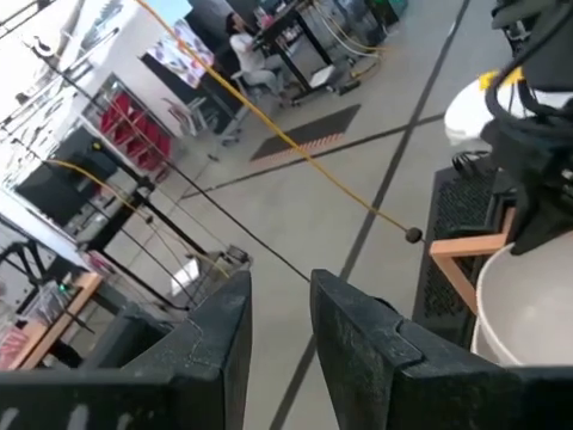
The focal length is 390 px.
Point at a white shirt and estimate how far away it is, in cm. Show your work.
Position in the image: (251, 57)
Edges: (240, 33), (256, 71)
Span in pixels = √((256 − 240)² + (71 − 33)²) = 41 px
Real span ≈ 45.2 cm
Distance = focal length × real span ÷ span in pixels = 390 × 45.2 ÷ 41 = 430.0 cm
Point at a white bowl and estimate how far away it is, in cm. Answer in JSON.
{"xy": [555, 290], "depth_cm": 38.8}
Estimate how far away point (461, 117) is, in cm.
128.4
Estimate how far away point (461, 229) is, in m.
0.64
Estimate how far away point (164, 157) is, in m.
5.18
